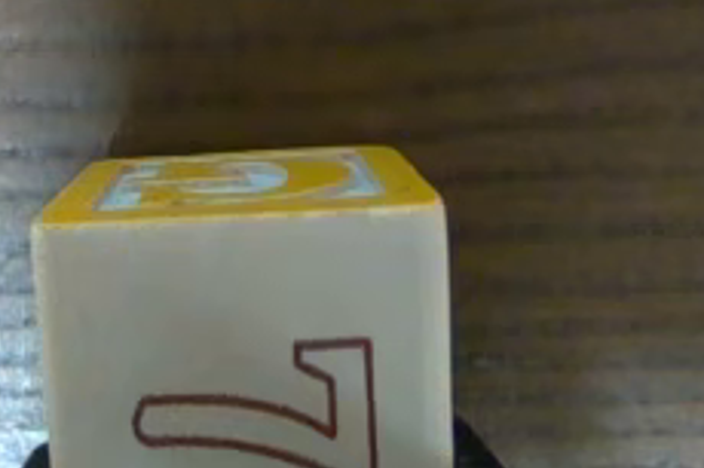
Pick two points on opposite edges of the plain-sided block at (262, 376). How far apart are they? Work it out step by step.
Actual span ≈ 3.2 cm
Opposite edges: (48, 385), (449, 369)
Span in the image = √((449 − 48)² + (385 − 369)²) = 401 px
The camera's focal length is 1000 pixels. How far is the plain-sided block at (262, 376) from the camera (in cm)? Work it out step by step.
Depth = focal length × actual span / span in the image = 1000 × 3.2 / 401 = 8.0 cm
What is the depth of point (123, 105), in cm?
10.1
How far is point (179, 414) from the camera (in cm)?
7.9
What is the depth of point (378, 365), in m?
0.078
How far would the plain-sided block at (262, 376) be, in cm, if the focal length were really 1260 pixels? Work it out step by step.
Depth = focal length × actual span / span in the image = 1260 × 3.2 / 401 = 10.1 cm
